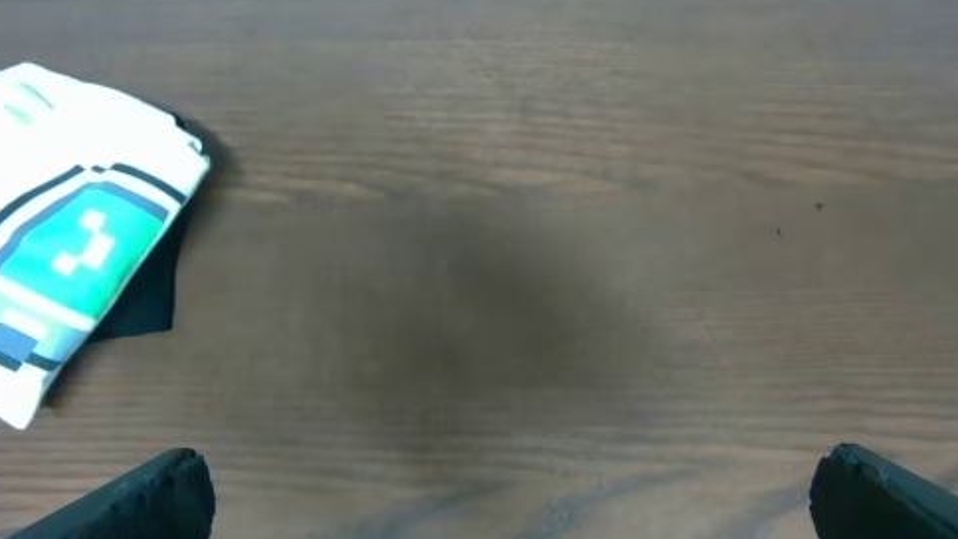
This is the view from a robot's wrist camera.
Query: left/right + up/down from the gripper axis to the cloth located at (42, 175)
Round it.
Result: Left by 25 centimeters, down by 4 centimeters
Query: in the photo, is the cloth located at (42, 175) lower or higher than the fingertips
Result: Higher
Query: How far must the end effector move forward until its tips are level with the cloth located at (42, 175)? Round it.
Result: Approximately 24 centimeters
